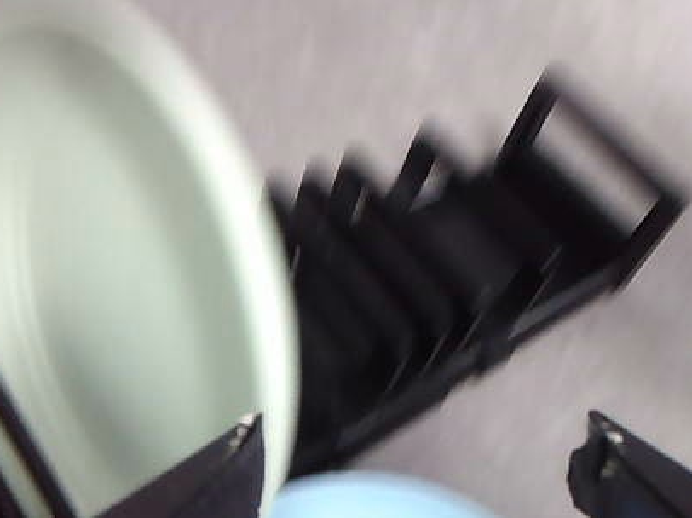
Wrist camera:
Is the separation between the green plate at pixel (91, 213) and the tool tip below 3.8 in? No
